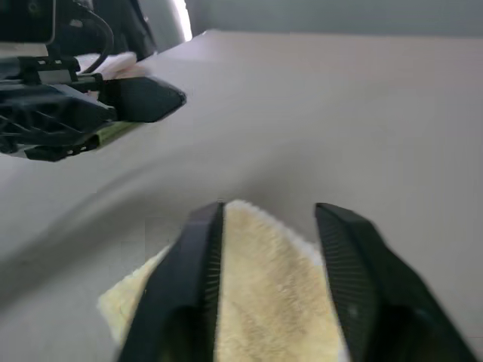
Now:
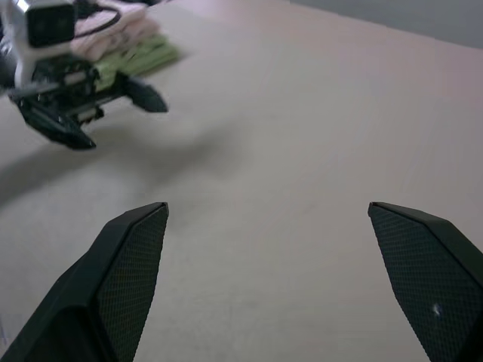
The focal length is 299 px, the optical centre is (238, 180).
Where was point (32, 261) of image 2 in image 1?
out of view
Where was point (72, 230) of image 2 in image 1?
[66, 321]
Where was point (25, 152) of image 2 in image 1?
[14, 228]
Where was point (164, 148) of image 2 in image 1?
[171, 201]
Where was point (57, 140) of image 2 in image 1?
moved
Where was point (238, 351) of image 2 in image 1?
out of view
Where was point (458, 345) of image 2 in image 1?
on the gripper
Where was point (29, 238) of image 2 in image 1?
[11, 341]
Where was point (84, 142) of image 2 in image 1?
moved
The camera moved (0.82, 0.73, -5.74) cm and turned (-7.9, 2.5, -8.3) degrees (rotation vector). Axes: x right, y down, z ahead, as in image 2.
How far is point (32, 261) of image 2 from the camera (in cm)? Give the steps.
In image 1: out of view, so can't triangulate
Estimated depth ~ 26.6 cm
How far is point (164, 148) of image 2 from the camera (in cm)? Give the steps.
In image 1: (171, 201)
Lens distortion: small
Corrected for the turn = (171, 201) rotated by (7.9, -2.5, 8.3) degrees = (158, 149)
Shift in x = 158 - 164 = -6 px, too small to triangulate
Estimated depth ~ 34.8 cm
